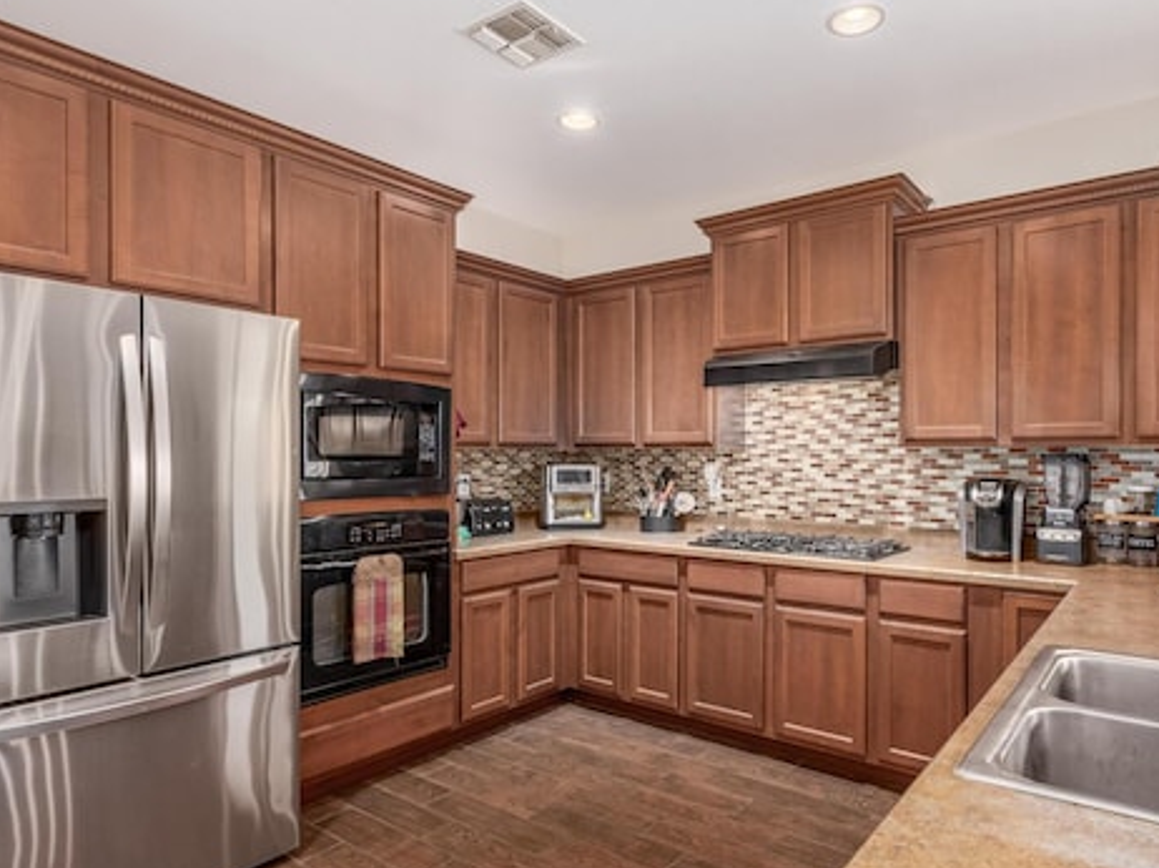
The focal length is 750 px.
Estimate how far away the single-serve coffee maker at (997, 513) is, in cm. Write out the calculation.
Opposite edges: (993, 475), (993, 560)
True size ≈ 33.0 cm
Size in pixels = 560 − 475 = 85 px
Distance from the camera = focal length × true size ÷ size in pixels = 750 × 33.0 ÷ 85 = 291.2 cm
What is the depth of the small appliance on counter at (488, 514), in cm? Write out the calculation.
Opposite edges: (462, 516), (515, 516)
True size ≈ 26.4 cm
Size in pixels = 515 − 462 = 53 px
Distance from the camera = focal length × true size ÷ size in pixels = 750 × 26.4 ÷ 53 = 373.6 cm
